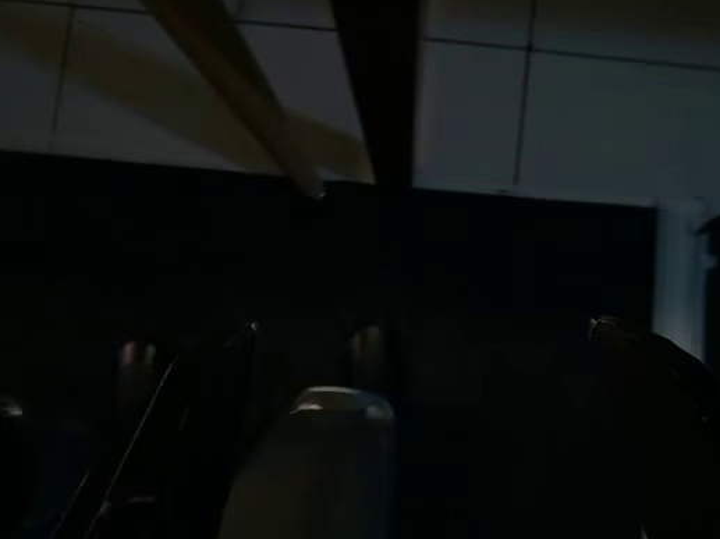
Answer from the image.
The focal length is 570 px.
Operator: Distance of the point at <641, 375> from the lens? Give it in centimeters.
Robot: about 9.0 centimeters
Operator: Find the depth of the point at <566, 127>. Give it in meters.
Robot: about 0.690 meters
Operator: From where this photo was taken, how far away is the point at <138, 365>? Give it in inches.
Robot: about 27.5 inches
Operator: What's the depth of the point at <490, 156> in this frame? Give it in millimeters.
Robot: about 693 millimeters
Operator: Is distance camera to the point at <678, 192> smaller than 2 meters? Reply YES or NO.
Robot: YES
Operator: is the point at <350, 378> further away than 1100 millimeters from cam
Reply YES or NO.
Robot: NO
